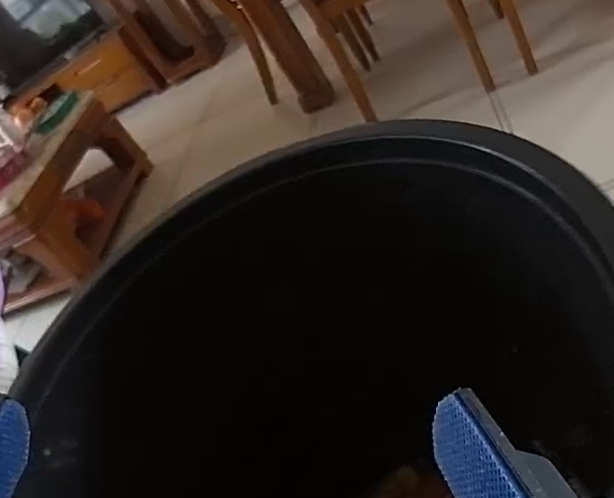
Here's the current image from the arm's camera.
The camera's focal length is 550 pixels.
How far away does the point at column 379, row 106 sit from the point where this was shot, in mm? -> About 1859 mm.
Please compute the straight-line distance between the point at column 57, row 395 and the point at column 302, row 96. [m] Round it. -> I'd say 1.89 m.
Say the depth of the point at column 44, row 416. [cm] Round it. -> Looks like 25 cm.
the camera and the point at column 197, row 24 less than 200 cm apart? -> no
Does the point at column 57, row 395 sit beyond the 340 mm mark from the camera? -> no
